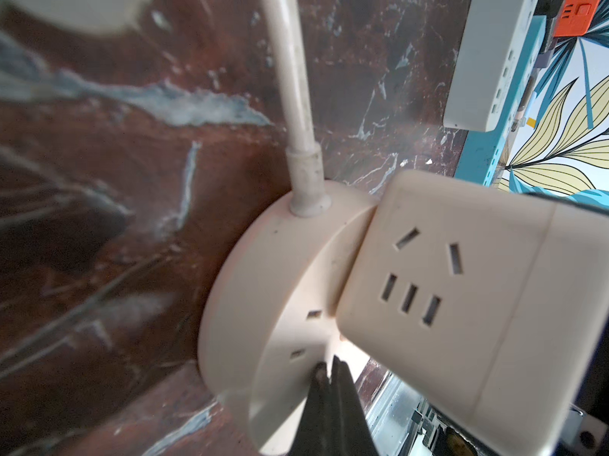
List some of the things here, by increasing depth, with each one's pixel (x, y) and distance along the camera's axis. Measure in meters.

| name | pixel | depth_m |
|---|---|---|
| round white power strip | [268, 319] | 0.069 |
| white power strip | [494, 36] | 0.164 |

